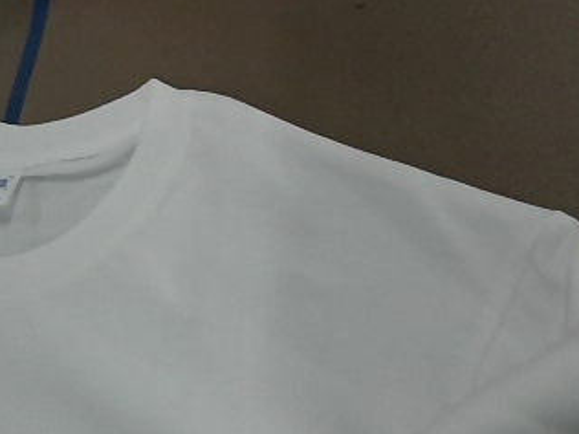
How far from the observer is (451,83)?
0.380 m

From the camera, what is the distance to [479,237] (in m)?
0.351

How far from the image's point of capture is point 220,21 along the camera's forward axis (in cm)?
42.9

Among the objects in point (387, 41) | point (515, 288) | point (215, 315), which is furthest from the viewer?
point (387, 41)

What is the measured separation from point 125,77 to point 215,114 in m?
0.060

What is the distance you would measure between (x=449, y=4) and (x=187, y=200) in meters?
0.152

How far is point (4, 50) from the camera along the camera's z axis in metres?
0.466

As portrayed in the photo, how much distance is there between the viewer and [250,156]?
39.5cm

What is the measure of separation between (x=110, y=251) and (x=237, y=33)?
12.7 cm

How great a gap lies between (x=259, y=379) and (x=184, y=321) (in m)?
0.044

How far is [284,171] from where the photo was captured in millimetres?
387

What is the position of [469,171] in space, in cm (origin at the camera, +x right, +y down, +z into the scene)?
(7.5, -2.0, 36.3)

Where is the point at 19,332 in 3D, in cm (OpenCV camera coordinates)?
(-12.8, 5.5, 39.6)

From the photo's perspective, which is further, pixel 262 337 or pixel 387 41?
pixel 387 41

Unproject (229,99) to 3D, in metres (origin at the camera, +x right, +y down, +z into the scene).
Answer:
(-0.029, -0.057, 0.409)

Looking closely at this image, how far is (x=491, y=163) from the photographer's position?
361 millimetres

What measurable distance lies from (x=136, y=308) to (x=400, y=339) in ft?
0.391

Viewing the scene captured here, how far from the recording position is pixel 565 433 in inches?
9.44

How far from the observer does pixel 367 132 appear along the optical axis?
383 millimetres

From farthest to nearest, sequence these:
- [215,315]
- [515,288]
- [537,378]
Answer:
[215,315] → [515,288] → [537,378]

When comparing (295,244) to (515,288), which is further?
(295,244)

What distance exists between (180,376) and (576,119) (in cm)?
19.7

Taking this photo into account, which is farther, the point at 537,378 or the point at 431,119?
the point at 431,119
